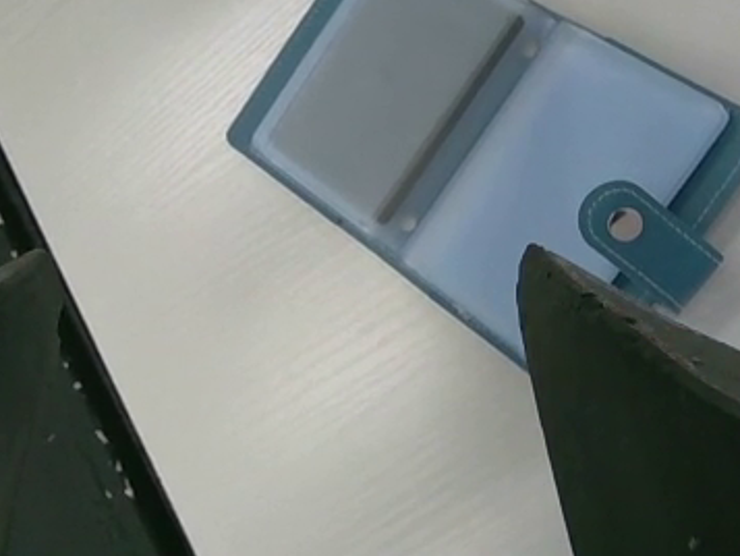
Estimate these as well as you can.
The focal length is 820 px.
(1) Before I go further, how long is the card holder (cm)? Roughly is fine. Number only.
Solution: 16
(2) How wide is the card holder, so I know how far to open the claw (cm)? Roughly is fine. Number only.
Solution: 10
